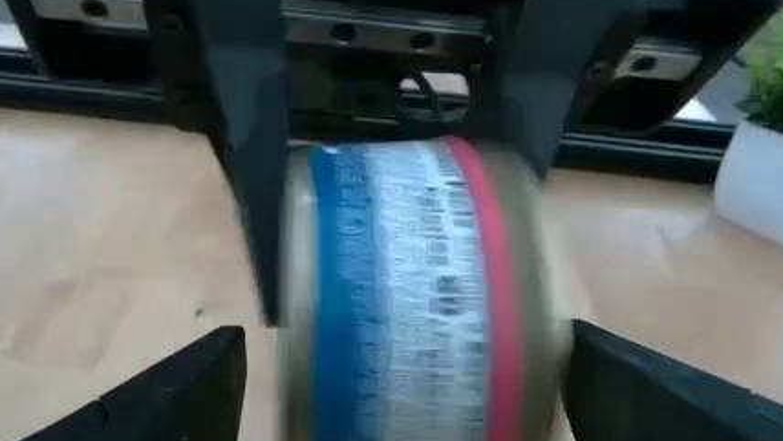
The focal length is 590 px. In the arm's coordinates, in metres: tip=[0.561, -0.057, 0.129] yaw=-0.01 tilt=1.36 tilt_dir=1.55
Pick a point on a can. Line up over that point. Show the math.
Can: at (423, 332)
Where the gripper would land: (396, 341)
Error right in the image ≈ 0.001 m
Error up in the image ≈ -0.014 m
Image right, in the arm's axes = (cos(yaw), sin(yaw)) = (cos(-0.01), sin(-0.01)) = (1.000, -0.010)
Image up, in the arm's axes = (-sin(yaw), cos(yaw)) = (0.010, 1.000)
Move = error right × image right + error up × image up = 0.001 × (1.000, -0.010) + (-0.014) × (0.010, 1.000) = (0.001, -0.014) m
Target = tip + move = (0.561, -0.057) + (0.001, -0.014) = (0.562, -0.071) m
Distance to move = √(0.001² + (-0.014)²) = 0.014 m
Lined up to begin with (within 0.02 m)? 0.014 < 0.02, so yes
